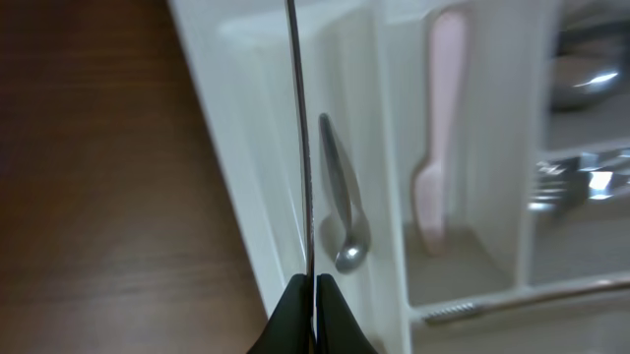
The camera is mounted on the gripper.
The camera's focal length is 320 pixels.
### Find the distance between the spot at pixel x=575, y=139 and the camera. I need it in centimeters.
18.2

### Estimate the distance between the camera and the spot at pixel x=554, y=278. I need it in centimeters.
22.2

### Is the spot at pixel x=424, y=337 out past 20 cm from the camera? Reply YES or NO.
YES

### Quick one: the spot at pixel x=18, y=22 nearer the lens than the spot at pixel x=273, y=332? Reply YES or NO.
NO

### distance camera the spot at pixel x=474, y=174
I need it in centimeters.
22.5

